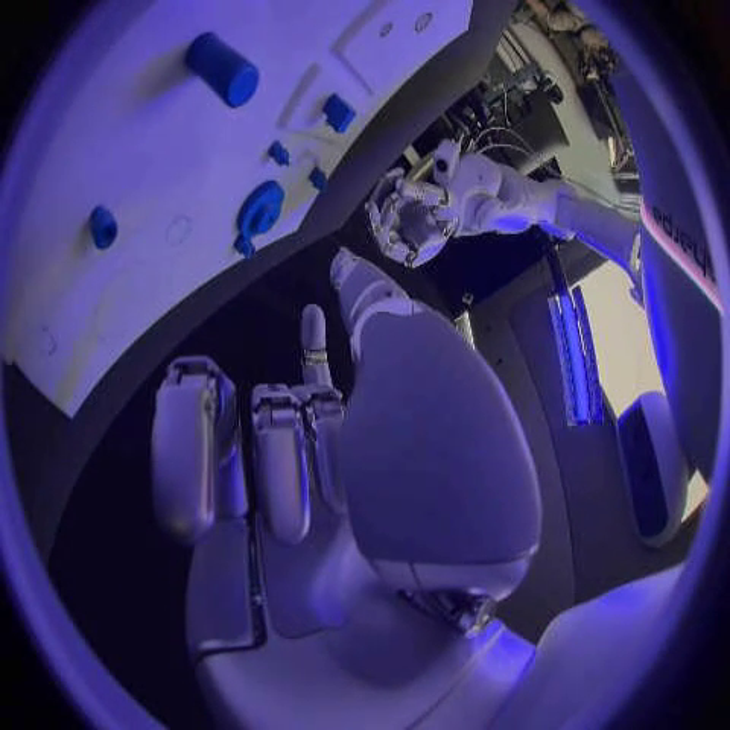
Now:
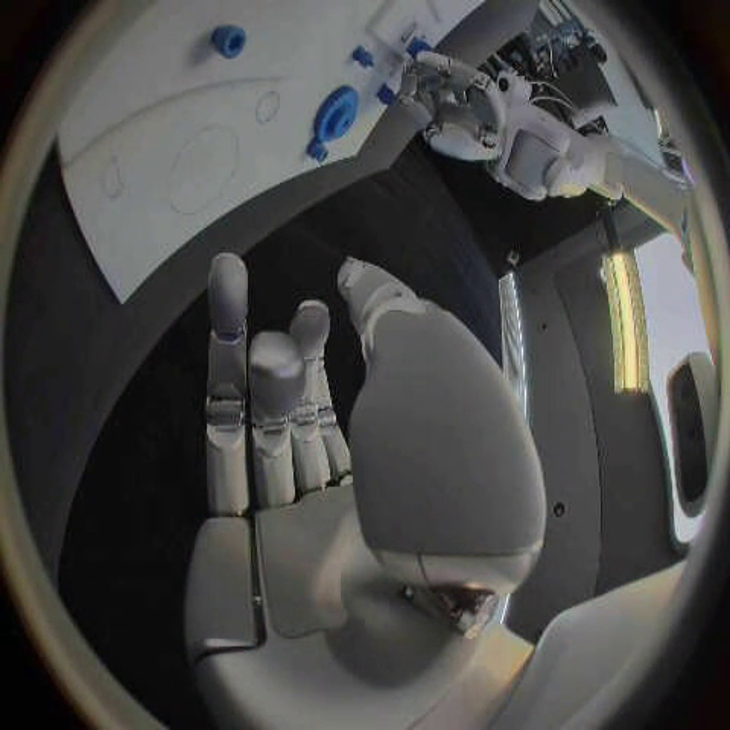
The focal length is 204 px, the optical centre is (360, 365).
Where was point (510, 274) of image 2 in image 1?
[465, 314]
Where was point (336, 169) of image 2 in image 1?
[273, 248]
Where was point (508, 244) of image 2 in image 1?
[461, 287]
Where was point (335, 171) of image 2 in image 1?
[272, 250]
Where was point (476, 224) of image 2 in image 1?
[430, 270]
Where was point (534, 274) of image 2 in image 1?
[488, 312]
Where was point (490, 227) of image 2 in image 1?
[443, 272]
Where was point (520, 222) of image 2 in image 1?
[472, 265]
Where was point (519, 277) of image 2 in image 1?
[474, 316]
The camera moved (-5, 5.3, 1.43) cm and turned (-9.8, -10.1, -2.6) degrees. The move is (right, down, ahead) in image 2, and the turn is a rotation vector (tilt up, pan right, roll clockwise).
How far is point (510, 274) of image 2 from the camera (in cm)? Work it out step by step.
In image 1: (465, 314)
Lens distortion: too large to triangulate
Depth ≈ 186.2 cm
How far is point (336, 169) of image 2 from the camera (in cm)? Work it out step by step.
In image 1: (273, 248)
Lens distortion: too large to triangulate
Depth ≈ 30.5 cm
